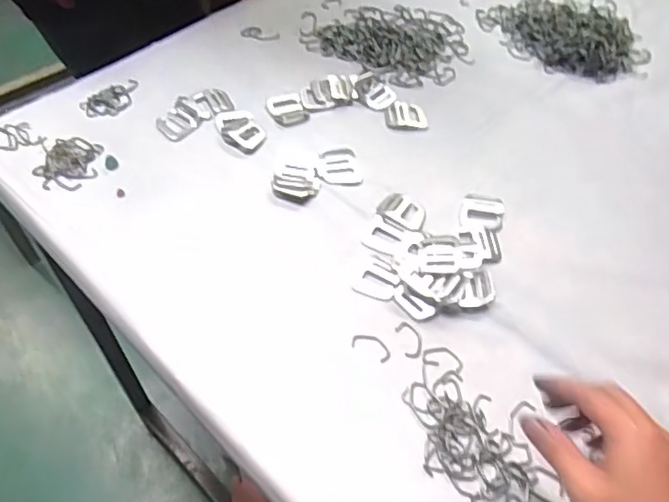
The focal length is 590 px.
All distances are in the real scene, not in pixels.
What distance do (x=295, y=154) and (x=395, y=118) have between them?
0.431ft

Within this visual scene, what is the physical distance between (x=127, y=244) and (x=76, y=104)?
0.23m

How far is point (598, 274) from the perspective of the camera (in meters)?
0.56

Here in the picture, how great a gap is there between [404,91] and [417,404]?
0.40 meters

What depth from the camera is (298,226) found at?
58.0 centimetres

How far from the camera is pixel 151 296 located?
524mm

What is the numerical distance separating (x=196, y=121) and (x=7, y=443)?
0.96 metres

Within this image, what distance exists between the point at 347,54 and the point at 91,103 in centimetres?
31.6

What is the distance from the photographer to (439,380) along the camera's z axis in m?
0.48

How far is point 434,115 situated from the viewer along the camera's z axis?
0.69m

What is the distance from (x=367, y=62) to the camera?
75.2 cm

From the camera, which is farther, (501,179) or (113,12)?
(113,12)

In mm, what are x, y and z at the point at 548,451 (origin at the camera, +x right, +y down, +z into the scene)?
(133, 125, 364)

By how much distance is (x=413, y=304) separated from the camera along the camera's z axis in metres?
0.52

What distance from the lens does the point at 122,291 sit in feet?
1.73

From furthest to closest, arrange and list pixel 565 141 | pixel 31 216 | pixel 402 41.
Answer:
pixel 402 41 > pixel 565 141 > pixel 31 216

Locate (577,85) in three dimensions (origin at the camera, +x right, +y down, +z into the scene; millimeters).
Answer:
(298, -203, 737)

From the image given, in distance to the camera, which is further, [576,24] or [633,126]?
[576,24]

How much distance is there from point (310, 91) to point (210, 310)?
0.32 meters

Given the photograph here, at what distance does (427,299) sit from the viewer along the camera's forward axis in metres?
0.52

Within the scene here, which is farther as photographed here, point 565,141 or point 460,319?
point 565,141

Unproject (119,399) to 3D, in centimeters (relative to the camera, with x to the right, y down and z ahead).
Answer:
(-47.2, 32.7, 129.3)

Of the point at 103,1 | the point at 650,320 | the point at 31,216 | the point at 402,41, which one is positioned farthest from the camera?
the point at 103,1
